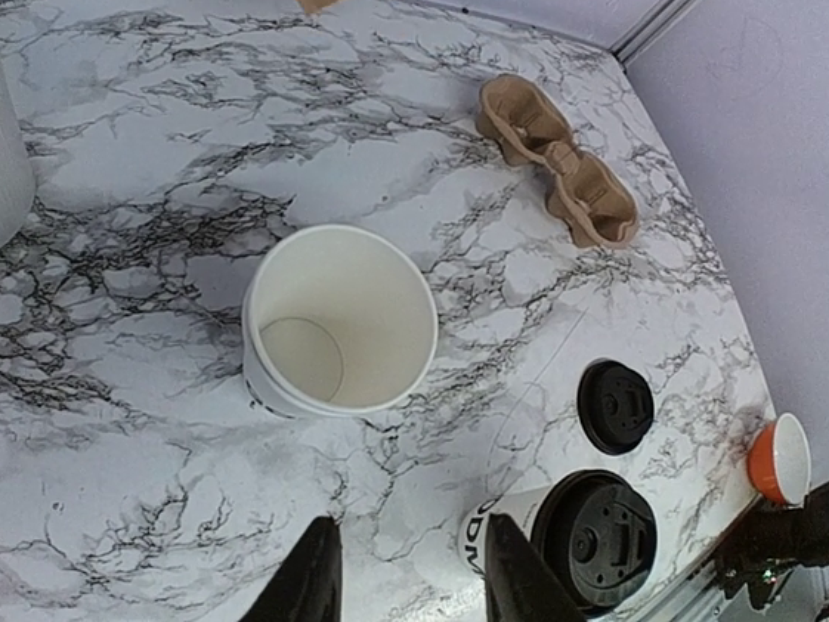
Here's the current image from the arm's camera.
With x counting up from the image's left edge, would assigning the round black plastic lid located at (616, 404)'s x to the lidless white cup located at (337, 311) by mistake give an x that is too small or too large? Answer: Too large
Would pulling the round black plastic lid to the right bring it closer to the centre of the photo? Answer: No
